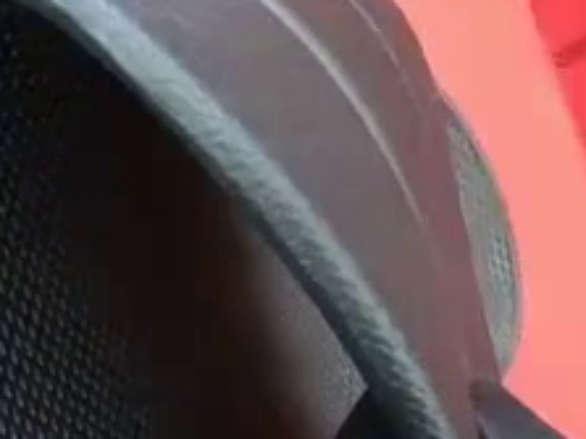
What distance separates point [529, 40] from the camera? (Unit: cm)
31.4 cm
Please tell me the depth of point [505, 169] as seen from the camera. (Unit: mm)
308 mm
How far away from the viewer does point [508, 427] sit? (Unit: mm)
85 mm
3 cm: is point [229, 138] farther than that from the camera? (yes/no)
yes
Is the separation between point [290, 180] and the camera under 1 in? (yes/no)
no
